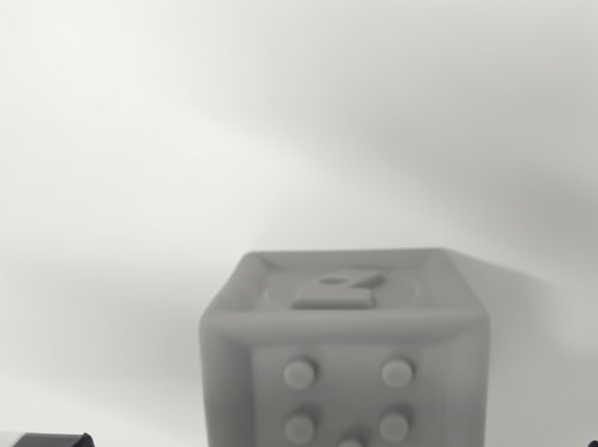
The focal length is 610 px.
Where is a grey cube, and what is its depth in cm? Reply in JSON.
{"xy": [347, 357], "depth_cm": 12.0}
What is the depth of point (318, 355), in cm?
11.9
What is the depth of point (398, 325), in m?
0.118
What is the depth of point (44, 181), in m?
0.159
